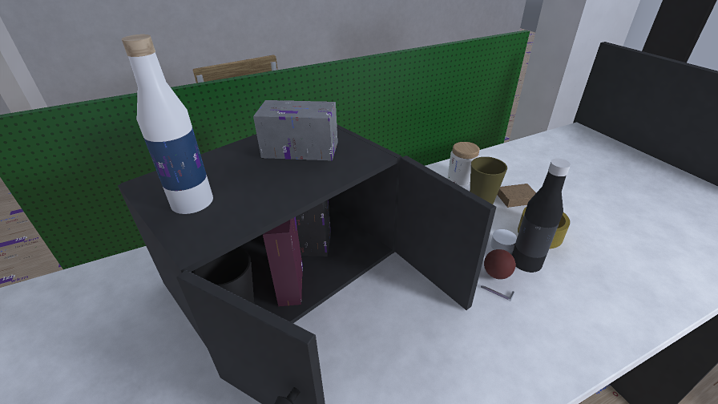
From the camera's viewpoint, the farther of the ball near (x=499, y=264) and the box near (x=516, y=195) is the box.
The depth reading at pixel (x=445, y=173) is one hundred five centimetres.
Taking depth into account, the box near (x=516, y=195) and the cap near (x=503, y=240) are eighteen centimetres apart.
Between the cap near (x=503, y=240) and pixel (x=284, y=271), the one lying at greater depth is the cap near (x=503, y=240).
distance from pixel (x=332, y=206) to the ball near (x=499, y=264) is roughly thirty-nine centimetres
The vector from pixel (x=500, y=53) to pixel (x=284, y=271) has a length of one hundred sixteen centimetres.
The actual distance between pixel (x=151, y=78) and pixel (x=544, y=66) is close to one hundred seventy-two centimetres.
